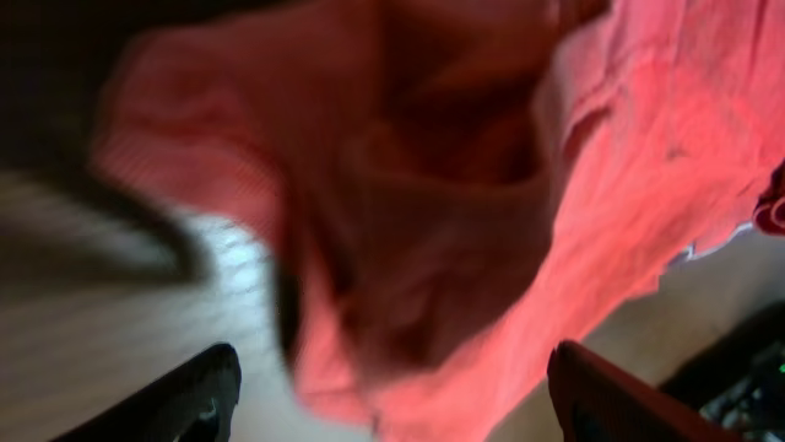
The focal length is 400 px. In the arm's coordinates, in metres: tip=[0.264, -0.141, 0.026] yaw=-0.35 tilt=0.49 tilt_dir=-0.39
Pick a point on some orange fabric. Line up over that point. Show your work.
Orange fabric: at (390, 128)
Where the gripper would land: (372, 333)
Offset right in the image ≈ 0.014 m
Offset up in the image ≈ 0.049 m
Image right, in the arm's axes = (cos(yaw), sin(yaw)) = (cos(-0.35), sin(-0.35)) = (0.939, -0.343)
Image up, in the arm's axes = (-sin(yaw), cos(yaw)) = (0.343, 0.939)
Move = offset right × image right + offset up × image up = 0.014 × (0.939, -0.343) + 0.049 × (0.343, 0.939) = (0.030, 0.041) m
Target = tip + move = (0.264, -0.141) + (0.030, 0.041) = (0.294, -0.100) m
Distance to move = √(0.030² + 0.041²) = 0.051 m
Lined up before moving (within 0.02 m)? 0.051 ≥ 0.02, so no
